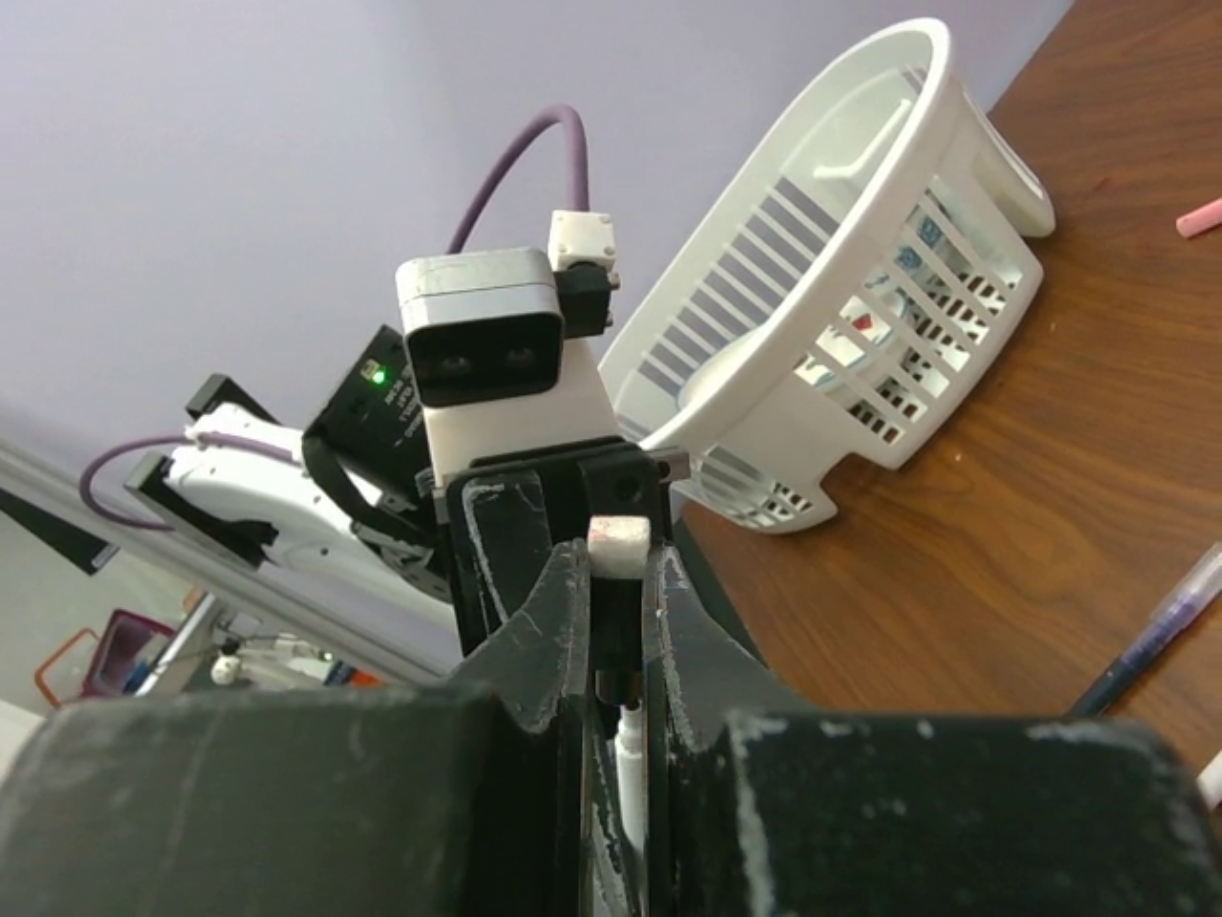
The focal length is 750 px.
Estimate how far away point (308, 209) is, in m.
0.694
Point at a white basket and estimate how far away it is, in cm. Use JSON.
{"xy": [842, 297], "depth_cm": 44.7}
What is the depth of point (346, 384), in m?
0.275
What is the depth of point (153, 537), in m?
0.752
